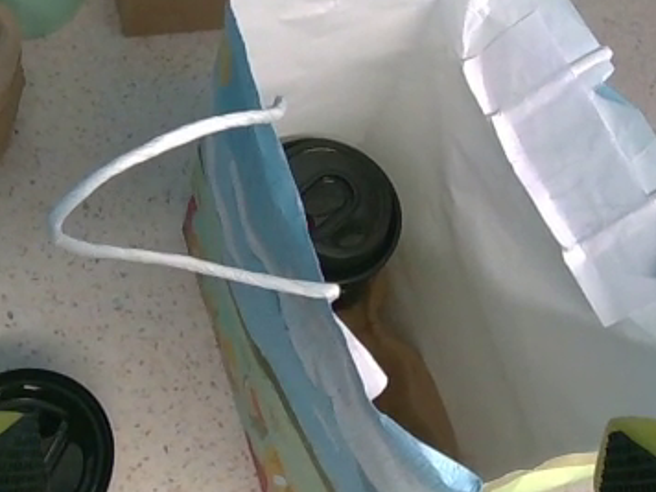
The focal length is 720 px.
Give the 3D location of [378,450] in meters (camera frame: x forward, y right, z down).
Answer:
(0.224, 0.015, 0.062)

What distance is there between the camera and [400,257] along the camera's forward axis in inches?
17.98

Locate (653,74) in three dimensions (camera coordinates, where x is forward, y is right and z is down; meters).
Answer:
(0.683, 0.312, -0.165)

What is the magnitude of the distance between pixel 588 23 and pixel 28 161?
528mm

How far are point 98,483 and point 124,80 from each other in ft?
0.940

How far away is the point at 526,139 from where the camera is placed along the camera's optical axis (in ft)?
1.010

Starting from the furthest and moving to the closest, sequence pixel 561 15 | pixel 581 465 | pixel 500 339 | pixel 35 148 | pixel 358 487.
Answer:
1. pixel 35 148
2. pixel 500 339
3. pixel 561 15
4. pixel 358 487
5. pixel 581 465

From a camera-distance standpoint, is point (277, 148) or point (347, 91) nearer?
point (277, 148)

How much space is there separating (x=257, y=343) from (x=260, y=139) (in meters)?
0.124

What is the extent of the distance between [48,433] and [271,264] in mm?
201

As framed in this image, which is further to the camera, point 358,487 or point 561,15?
point 561,15

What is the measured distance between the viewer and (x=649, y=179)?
0.276 meters

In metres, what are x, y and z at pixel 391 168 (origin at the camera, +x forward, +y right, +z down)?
(0.429, 0.038, -0.047)

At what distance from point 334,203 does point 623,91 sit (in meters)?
0.410

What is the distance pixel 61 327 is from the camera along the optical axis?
1.450 ft

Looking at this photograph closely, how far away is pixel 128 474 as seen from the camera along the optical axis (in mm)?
422

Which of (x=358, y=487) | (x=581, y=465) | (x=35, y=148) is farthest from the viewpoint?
(x=35, y=148)

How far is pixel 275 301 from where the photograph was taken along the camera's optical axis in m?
0.273

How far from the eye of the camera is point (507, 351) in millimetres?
368

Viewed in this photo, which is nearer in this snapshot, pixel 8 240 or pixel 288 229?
pixel 288 229

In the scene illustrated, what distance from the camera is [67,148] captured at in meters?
0.488

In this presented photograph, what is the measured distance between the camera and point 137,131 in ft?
1.664

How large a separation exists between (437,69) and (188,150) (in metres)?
0.227
